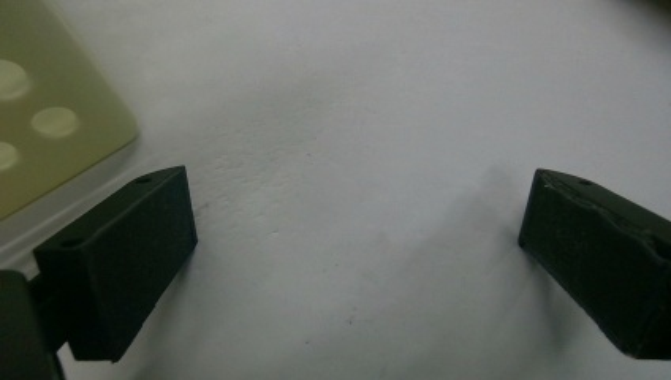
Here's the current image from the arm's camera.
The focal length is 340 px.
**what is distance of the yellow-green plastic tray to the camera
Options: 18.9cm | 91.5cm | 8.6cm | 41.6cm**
8.6cm

